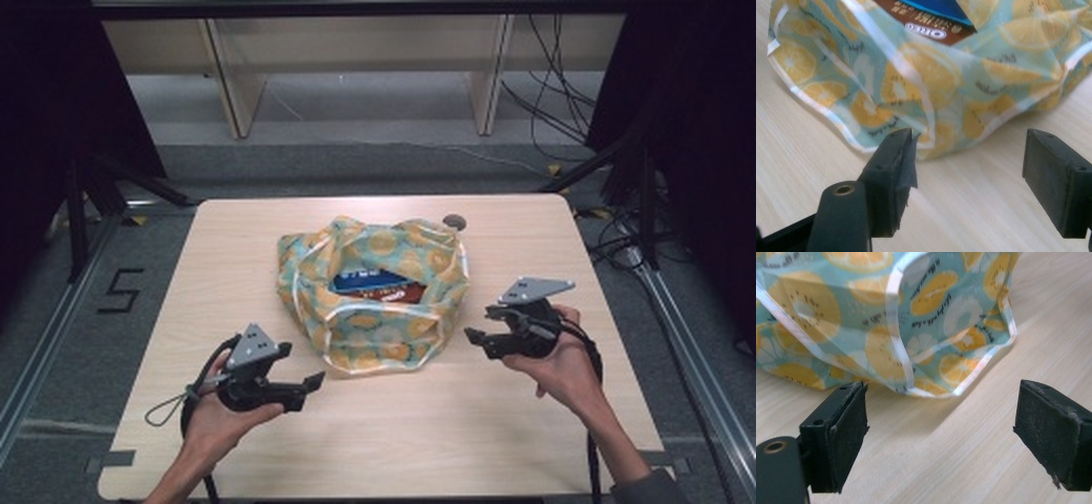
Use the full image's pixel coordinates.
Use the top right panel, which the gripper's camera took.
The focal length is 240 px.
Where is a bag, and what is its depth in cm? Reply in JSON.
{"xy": [951, 80], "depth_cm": 17.3}
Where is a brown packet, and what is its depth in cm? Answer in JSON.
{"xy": [933, 28], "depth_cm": 22.1}
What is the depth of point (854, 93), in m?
0.24
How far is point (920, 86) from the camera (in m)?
0.17
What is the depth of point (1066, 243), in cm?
17.4
